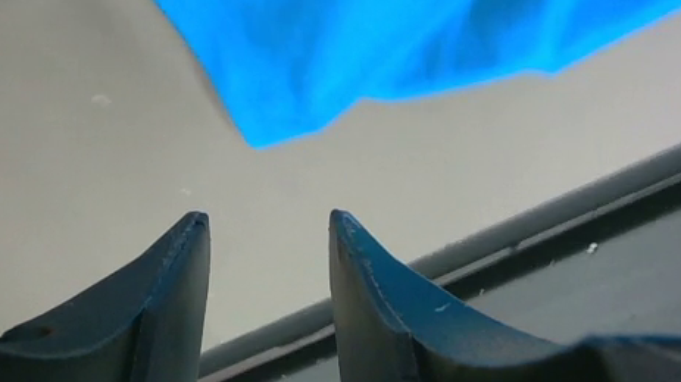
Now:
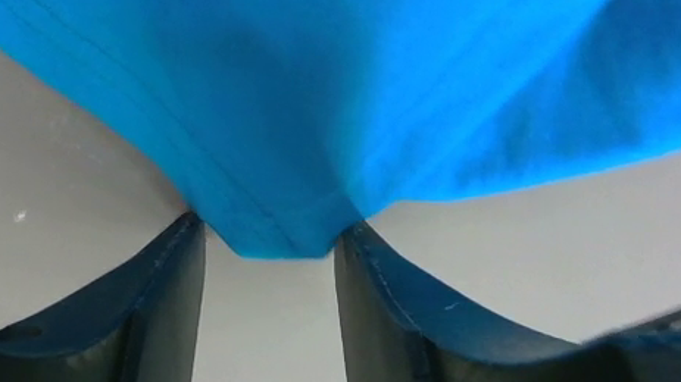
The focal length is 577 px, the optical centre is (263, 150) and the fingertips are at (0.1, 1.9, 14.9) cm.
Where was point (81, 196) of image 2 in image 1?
[148, 87]
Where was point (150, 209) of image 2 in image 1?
[195, 101]
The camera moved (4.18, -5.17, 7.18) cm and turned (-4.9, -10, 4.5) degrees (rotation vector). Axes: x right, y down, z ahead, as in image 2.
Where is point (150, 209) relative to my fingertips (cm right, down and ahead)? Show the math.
Match in image 1: (195, 101)
Lens distortion: small
Corrected for the turn = (195, 101) rotated by (4.9, 10, -4.5) degrees = (290, 53)
Disparity in y = 53 − 209 = -156 px
Pixels from centre = 53 − 150 = -97 px
Depth = (focal length × move down − pixels from centre × move ahead) ÷ disparity = (577 × (-5.17) − (-97) × 7.18) ÷ (-156) = (-2983.09 − (-696.46)) ÷ (-156) = -2286.63 ÷ (-156) = 14.7 cm
Right of the camera = (x − centre x) × depth ÷ focal length = (150 − 263) × 14.7 ÷ 577 = -2.9 cm
Down from the camera = (y − centre y) × depth ÷ focal length = (209 − 150) × 14.7 ÷ 577 = 1.5 cm
From the fingertips = (right, down, depth) − fingertips = (-2.9, 1.5, 14.7) − (0.1, 1.9, 14.9) = (-3.0, -0.4, -0.2) cm
Would the fingertips close on that exact spot? maybe
